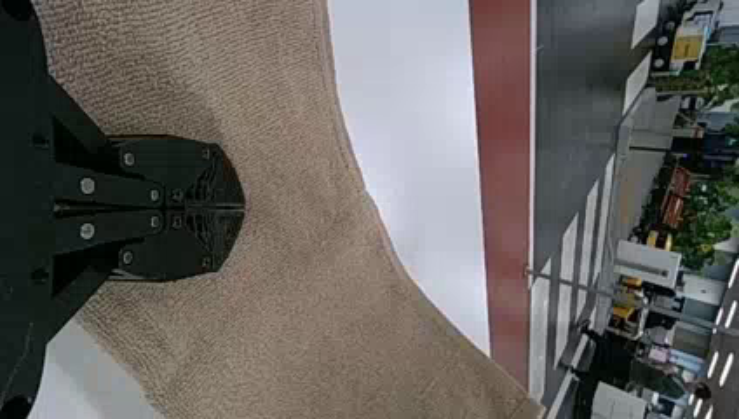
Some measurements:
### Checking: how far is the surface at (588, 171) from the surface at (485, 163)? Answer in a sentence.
I get 2.97 m.

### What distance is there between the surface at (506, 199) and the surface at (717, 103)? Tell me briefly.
roughly 6.81 m

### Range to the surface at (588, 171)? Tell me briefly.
Roughly 4.56 m.

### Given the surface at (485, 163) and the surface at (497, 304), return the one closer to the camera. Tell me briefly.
The surface at (485, 163), it seems.

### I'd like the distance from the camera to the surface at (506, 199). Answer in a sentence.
The camera is 2.67 m from the surface at (506, 199).

